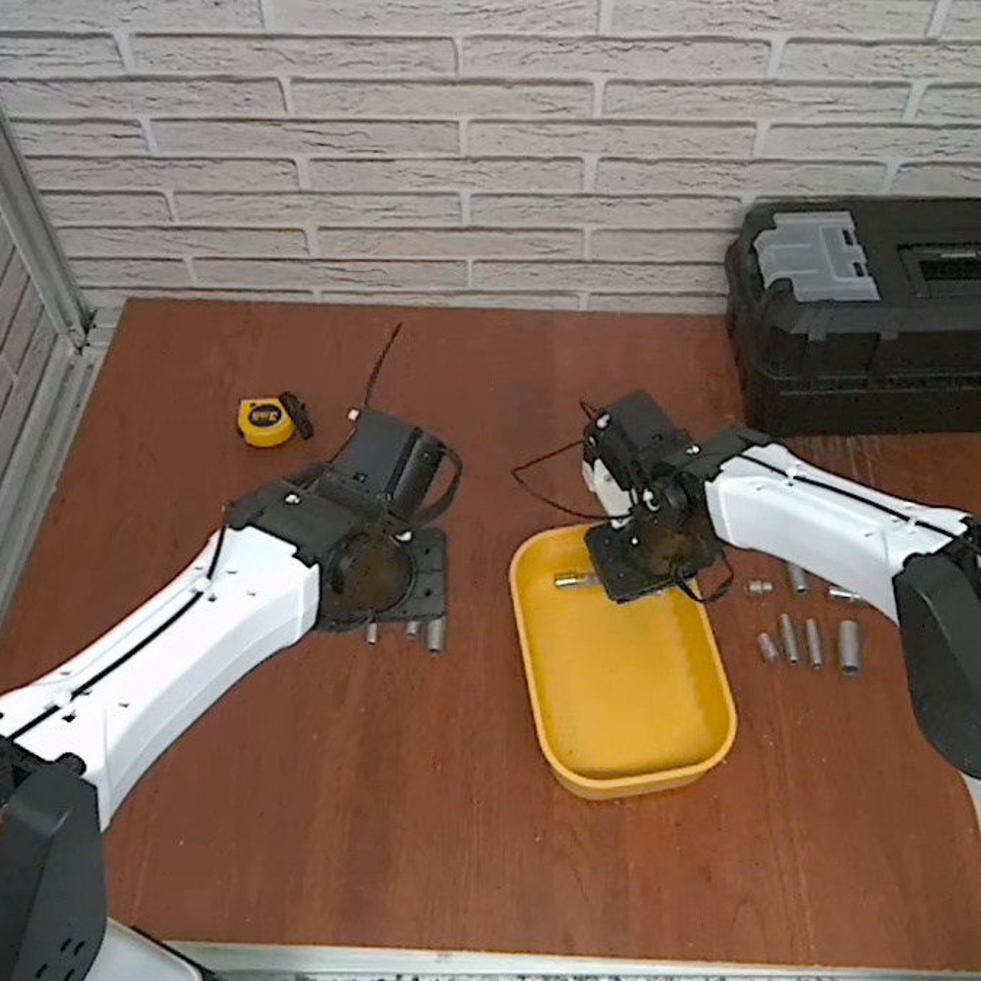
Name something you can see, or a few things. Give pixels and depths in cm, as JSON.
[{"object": "black plastic toolbox", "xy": [846, 315], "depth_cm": 100.7}]
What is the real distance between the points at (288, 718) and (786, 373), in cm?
56.9
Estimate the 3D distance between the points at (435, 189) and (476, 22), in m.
0.20
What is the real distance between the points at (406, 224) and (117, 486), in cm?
41.5
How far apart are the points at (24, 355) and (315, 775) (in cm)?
60.2
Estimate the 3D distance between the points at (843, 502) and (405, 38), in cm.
62.9
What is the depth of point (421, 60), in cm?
102.0
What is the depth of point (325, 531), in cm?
60.5
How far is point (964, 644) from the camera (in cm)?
55.1
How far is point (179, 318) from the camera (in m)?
1.24
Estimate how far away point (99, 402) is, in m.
1.16
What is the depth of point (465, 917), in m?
0.83
